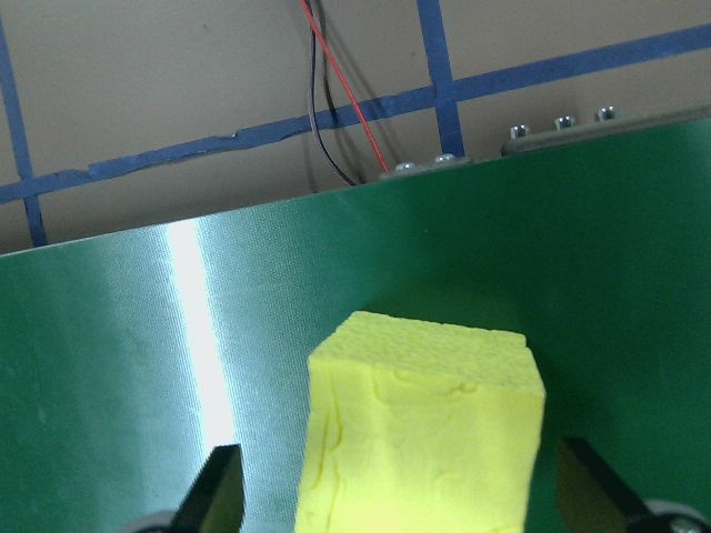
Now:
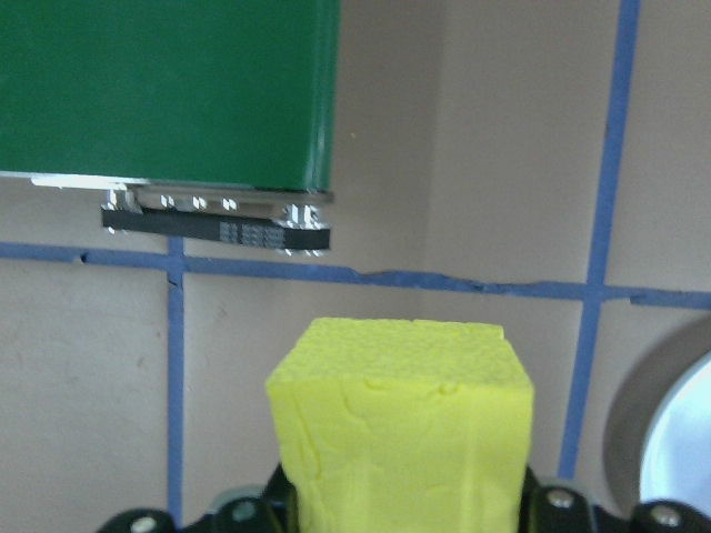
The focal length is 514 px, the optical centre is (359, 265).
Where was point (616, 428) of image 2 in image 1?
out of view
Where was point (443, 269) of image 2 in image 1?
out of view
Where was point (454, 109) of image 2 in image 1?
out of view
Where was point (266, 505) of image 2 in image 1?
on the gripper
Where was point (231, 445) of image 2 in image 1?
out of view
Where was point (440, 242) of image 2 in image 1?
out of view
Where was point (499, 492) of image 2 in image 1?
moved
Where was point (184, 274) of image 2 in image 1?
out of view
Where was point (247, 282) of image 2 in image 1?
out of view
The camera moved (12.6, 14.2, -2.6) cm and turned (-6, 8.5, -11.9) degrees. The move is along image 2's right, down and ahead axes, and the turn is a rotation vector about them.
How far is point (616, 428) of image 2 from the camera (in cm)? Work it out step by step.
Same point in image 1: out of view, so can't triangulate
Depth ≈ 30.1 cm
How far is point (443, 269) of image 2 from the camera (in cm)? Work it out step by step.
Same point in image 1: out of view, so can't triangulate
Depth ≈ 29.4 cm
